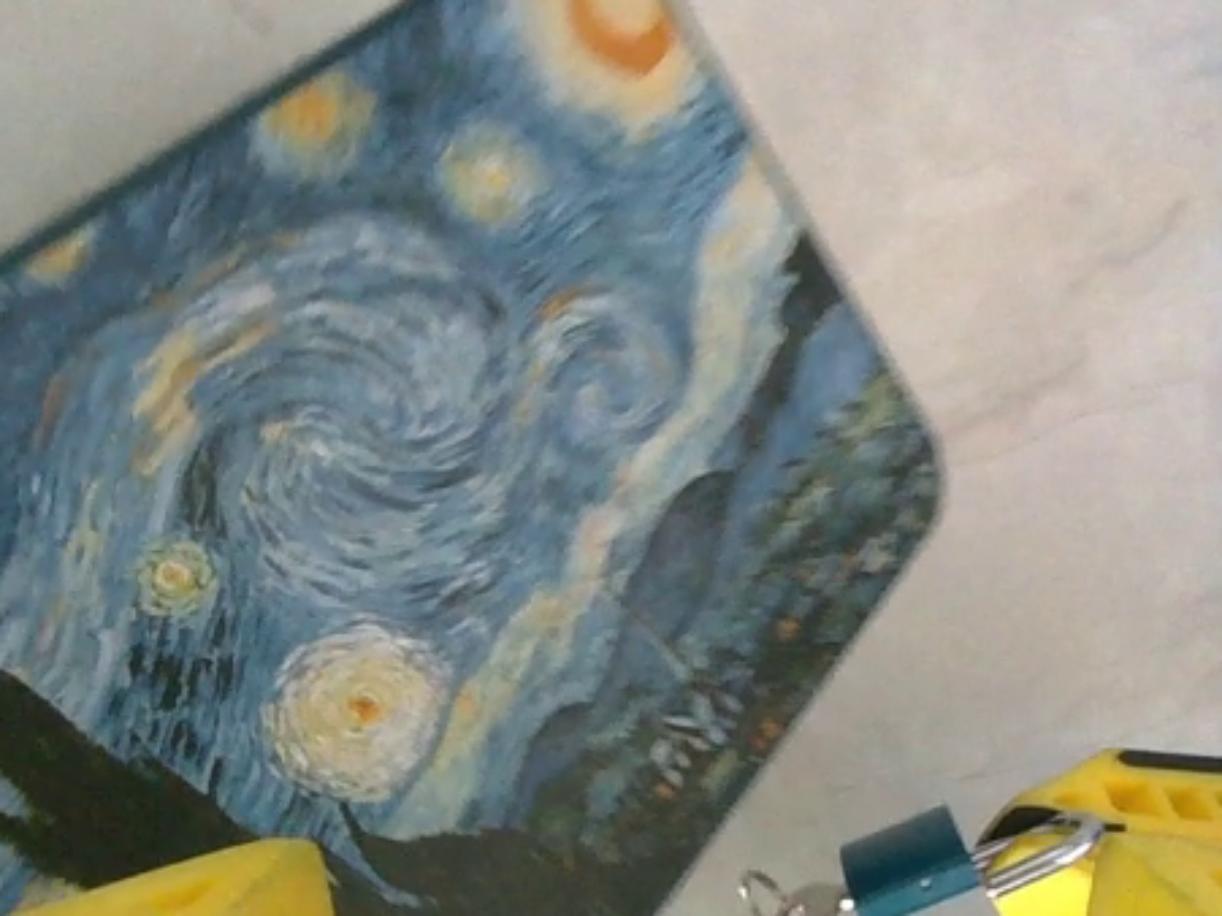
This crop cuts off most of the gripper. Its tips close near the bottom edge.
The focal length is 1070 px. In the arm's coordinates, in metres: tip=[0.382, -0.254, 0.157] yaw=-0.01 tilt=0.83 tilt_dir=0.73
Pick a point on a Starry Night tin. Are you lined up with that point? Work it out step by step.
Starry Night tin: at (388, 462)
Where the gripper would land if lowered vertically: (404, 779)
Offset right in the image ~ -0.003 m
Offset up in the image ~ 0.043 m
Image right, in the arm's axes = (cos(yaw), sin(yaw)) = (cos(-0.01), sin(-0.01)) = (1.000, -0.010)
Image up, in the arm's axes = (-sin(yaw), cos(yaw)) = (0.010, 1.000)
Move = offset right * image right + offset up * image up = -0.003 * (1.000, -0.010) + 0.043 * (0.010, 1.000) = (-0.003, 0.043) m
Goal = tip + move = (0.382, -0.254) + (-0.003, 0.043) = (0.379, -0.211) m
Length of the move = sqrt((-0.003)**2 + 0.043**2) = 0.043 m
Lined up (within 0.02 m)? 0.043 >= 0.02, so no
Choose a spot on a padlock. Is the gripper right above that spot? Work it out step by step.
Padlock: at (906, 871)
Where the gripper would land if lowered vertically: (404, 779)
Offset right in the image ~ 0.097 m
Offset up in the image ~ -0.029 m
Image right, in the arm's axes = (cos(yaw), sin(yaw)) = (cos(-0.01), sin(-0.01)) = (1.000, -0.010)
Image up, in the arm's axes = (-sin(yaw), cos(yaw)) = (0.010, 1.000)
Move = offset right * image right + offset up * image up = 0.097 * (1.000, -0.010) + (-0.029) * (0.010, 1.000) = (0.097, -0.030) m
Goal = tip + move = (0.382, -0.254) + (0.097, -0.030) = (0.479, -0.284) m
Length of the move = sqrt(0.097**2 + (-0.030)**2) = 0.102 m
Lined up (within 0.02 m)? 0.102 >= 0.02, so no
